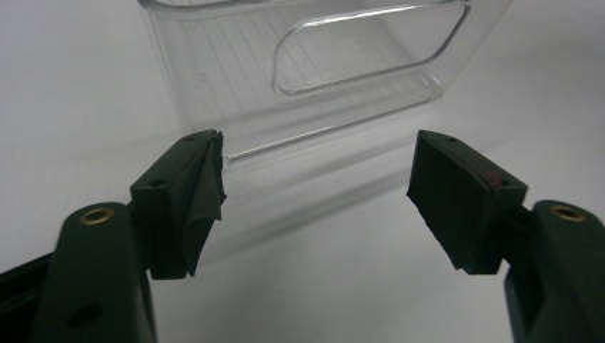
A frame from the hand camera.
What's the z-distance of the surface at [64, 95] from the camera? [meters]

about 0.156 meters

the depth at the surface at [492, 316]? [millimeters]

about 134 millimeters

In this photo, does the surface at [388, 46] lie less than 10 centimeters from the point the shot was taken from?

nope

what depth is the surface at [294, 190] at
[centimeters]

about 14.9 centimeters

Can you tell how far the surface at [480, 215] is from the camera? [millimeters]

about 78 millimeters

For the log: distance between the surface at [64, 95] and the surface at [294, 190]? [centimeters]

about 12.7 centimeters

